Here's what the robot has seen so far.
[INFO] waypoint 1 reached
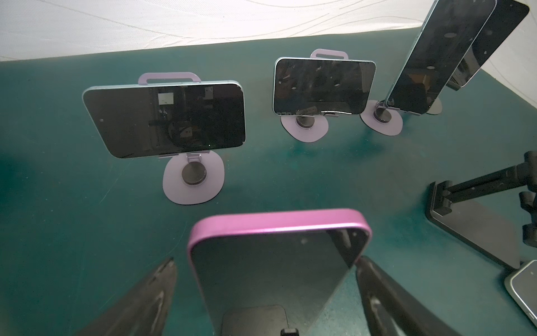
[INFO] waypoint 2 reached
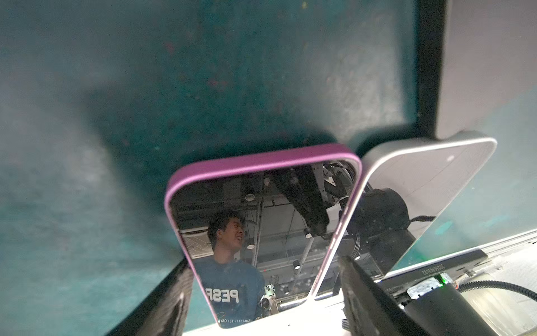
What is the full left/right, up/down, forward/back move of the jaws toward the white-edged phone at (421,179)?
Right by 78 mm / up by 38 mm / forward by 17 mm.
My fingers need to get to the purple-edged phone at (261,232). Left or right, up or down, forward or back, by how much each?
Left by 1 mm / up by 24 mm / back by 1 mm.
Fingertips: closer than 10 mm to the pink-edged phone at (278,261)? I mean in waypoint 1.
No.
